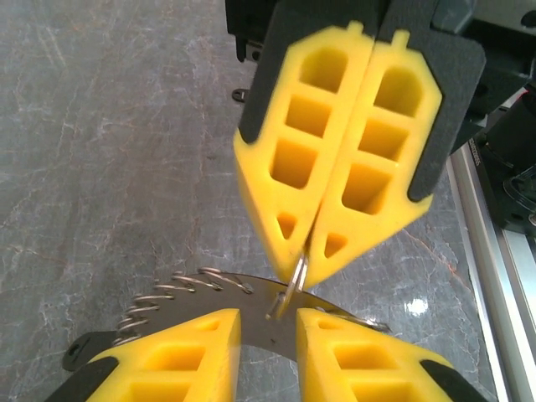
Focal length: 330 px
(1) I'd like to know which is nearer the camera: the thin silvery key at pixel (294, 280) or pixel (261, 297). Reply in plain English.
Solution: Looks like the thin silvery key at pixel (294, 280).
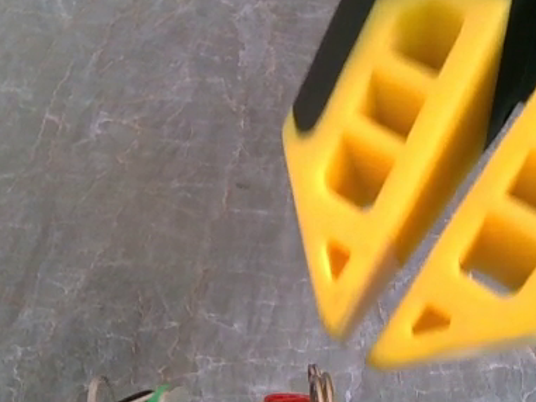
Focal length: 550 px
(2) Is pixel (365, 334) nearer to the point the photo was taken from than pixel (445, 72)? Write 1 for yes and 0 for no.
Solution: 0
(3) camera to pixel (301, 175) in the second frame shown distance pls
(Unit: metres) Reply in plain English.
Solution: Its depth is about 0.096 m.
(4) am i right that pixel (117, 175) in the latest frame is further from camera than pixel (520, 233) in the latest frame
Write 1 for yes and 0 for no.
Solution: 1
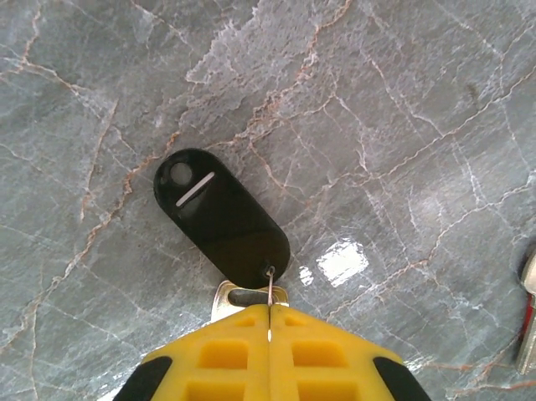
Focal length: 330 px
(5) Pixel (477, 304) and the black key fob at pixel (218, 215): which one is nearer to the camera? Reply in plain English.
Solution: The closer one is the black key fob at pixel (218, 215).
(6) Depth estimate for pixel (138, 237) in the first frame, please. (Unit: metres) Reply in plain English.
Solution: Estimated at 0.235 m.
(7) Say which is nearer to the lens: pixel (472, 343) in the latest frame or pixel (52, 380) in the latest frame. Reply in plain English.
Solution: Pixel (52, 380) in the latest frame sits closer.
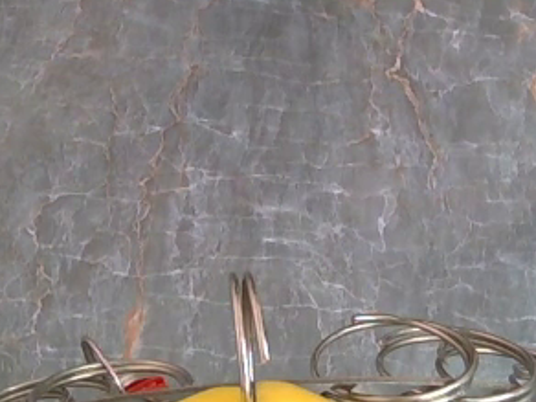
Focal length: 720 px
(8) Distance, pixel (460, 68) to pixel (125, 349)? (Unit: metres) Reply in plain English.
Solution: I'd say 0.194 m.
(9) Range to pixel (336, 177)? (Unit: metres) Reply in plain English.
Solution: The camera is 0.287 m from pixel (336, 177).
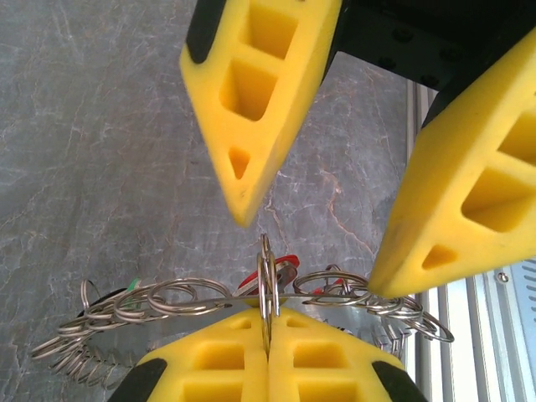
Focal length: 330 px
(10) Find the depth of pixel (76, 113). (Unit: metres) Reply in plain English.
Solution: Maybe 0.356 m.
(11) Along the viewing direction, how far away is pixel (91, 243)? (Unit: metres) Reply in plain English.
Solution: Its depth is about 0.279 m.
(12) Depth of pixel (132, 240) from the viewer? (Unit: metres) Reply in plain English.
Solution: That's 0.287 m.
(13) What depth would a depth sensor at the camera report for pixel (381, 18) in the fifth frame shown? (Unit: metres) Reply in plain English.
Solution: Its depth is about 0.100 m.
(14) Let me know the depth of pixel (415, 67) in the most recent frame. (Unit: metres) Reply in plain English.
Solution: It's 0.112 m away.
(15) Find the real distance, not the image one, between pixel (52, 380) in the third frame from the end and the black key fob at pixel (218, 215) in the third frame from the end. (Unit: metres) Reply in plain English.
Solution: They're about 0.076 m apart.
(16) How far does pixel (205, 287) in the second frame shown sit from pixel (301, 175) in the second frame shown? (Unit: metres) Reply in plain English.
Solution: Best guess: 0.213 m.
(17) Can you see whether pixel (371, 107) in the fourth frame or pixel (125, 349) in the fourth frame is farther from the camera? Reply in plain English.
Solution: pixel (371, 107) in the fourth frame
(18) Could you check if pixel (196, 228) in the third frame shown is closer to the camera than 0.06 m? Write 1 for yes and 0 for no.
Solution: 0
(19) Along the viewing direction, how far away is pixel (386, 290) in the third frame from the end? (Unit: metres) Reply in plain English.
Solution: Pixel (386, 290) in the third frame from the end sits about 0.114 m away.
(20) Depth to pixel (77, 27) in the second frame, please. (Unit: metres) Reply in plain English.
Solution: Estimated at 0.438 m.
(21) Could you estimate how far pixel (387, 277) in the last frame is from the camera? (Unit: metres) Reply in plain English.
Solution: Close to 0.070 m.
